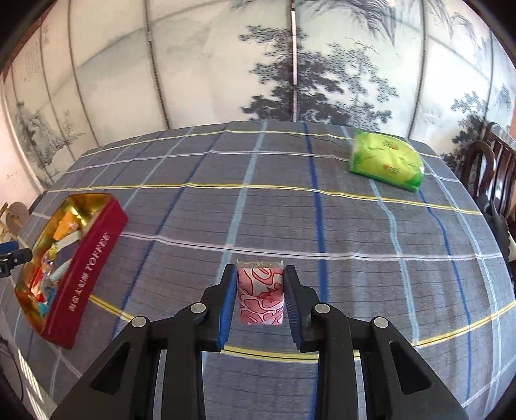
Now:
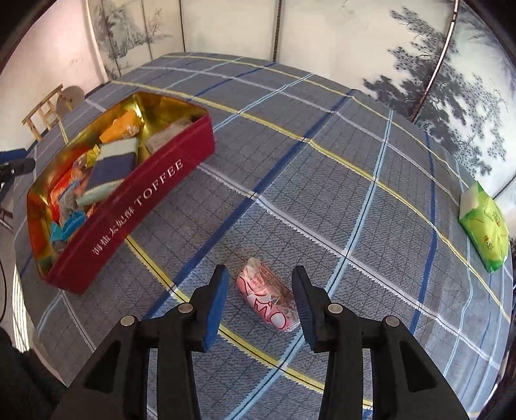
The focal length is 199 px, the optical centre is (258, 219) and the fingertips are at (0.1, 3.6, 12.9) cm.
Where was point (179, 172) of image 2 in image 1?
[109, 242]
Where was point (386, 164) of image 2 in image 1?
[257, 168]
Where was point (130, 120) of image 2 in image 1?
[70, 219]
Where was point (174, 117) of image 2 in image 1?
[98, 206]
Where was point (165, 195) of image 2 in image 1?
[105, 260]
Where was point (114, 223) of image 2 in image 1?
[77, 286]
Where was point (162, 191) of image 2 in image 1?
[102, 257]
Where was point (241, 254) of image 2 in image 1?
[155, 276]
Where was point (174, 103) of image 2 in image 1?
[96, 196]
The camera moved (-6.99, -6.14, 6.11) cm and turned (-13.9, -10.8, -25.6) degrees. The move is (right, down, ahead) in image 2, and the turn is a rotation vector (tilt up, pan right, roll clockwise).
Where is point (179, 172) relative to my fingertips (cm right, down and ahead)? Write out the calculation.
Match in image 1: (109, 242)
Lens distortion: too large to triangulate
Estimated depth: about 18.3 cm
Right of the camera: about -7.9 cm
Down from the camera: about -4.6 cm
From the fingertips = (right, down, depth) - fingertips = (-7.9, -4.6, 18.3) - (0.1, 3.6, 12.9) = (-8.0, -8.2, 5.4) cm
Would closing now pinch that exact spot? no
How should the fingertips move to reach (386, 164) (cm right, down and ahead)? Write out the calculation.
Match in image 1: (257, 168)
Lens distortion: too large to triangulate
Estimated depth: about 22.5 cm
Right of the camera: about 17.6 cm
Down from the camera: about -7.5 cm
From the fingertips = (right, down, depth) - fingertips = (17.6, -7.5, 22.5) - (0.1, 3.6, 12.9) = (17.5, -11.1, 9.6) cm
Would closing now pinch that exact spot? no
